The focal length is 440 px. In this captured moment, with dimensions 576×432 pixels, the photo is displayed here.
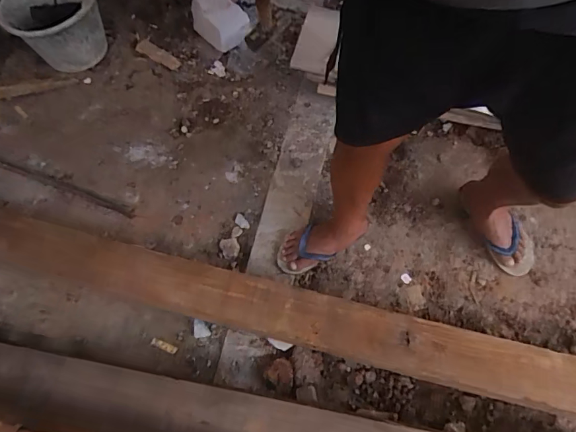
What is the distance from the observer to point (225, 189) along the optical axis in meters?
1.303

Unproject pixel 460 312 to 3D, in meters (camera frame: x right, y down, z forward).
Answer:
(0.442, 0.246, 1.123)

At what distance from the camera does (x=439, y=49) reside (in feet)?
1.837

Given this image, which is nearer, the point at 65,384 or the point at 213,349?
the point at 65,384

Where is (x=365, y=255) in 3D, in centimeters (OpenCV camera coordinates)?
(21.2, 10.7, 119.9)

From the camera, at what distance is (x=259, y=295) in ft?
3.435

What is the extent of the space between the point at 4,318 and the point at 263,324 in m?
0.636

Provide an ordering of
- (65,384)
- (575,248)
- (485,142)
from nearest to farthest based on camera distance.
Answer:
(65,384), (575,248), (485,142)

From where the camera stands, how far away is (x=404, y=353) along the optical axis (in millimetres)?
980

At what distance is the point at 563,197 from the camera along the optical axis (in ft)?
2.197

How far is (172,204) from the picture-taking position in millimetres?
1258

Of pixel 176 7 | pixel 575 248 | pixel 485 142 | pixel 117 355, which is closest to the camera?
pixel 117 355

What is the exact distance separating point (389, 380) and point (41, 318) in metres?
0.873

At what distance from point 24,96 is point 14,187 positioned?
31.9 cm

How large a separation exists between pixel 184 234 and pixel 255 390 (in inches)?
17.75

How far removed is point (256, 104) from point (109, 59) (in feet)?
1.827

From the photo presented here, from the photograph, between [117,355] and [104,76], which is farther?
[104,76]

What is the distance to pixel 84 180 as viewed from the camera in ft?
4.086

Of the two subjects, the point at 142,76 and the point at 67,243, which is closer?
the point at 67,243

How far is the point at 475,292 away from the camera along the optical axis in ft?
3.737

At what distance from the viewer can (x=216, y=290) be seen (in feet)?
3.519

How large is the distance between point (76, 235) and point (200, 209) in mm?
331

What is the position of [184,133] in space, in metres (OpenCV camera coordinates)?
(-0.328, -0.263, 1.389)
